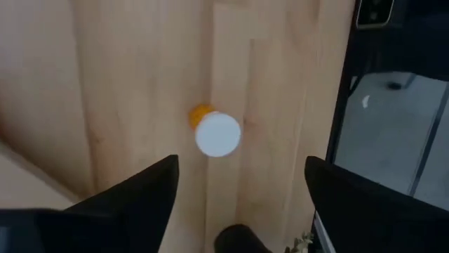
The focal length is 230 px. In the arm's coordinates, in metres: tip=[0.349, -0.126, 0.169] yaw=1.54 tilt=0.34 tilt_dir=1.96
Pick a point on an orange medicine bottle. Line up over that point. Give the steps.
Orange medicine bottle: pixel (215, 132)
Spot straight below the gripper: (200, 124)
Error right in the image ≈ 0.014 m
Error up in the image ≈ -0.009 m
Image right, in the arm's axes = (cos(yaw), sin(yaw)) = (cos(1.54), sin(1.54)) = (0.031, 1.000)
Image up, in the arm's axes = (-sin(yaw), cos(yaw)) = (-1.000, 0.031)
Move = error right * image right + error up * image up = 0.014 * (0.031, 1.000) + (-0.009) * (-1.000, 0.031) = (0.009, 0.014) m
Goal = tip + move = (0.349, -0.126) + (0.009, 0.014) = (0.358, -0.112) m
Distance to move = sqrt(0.009^2 + 0.014^2) = 0.017 m
Already lined up (within 0.02 m)? 0.017 < 0.02, so yes
